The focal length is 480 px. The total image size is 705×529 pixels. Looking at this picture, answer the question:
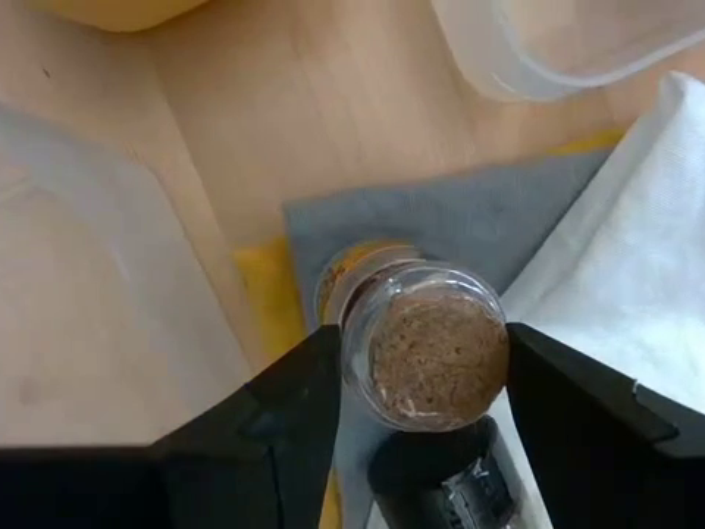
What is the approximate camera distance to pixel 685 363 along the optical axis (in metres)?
0.16

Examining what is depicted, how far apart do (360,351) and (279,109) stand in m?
0.10

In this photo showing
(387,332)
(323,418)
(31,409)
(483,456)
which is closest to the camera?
(323,418)

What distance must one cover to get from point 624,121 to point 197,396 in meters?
0.18

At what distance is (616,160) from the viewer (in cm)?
14.9

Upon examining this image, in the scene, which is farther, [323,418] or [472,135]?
[472,135]

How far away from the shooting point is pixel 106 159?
0.563 ft

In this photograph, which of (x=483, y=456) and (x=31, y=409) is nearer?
(x=483, y=456)

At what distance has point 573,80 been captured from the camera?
0.16m

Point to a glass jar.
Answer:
[426,350]

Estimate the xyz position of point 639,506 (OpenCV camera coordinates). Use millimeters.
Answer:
(36, 30, 58)

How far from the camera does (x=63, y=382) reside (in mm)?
183

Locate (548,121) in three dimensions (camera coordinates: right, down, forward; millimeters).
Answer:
(69, -50, 164)

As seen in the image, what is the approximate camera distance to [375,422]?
167 millimetres

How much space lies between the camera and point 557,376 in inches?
3.05

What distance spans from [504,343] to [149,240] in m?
0.13

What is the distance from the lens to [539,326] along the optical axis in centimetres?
15.6

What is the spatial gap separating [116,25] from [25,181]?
6.4cm
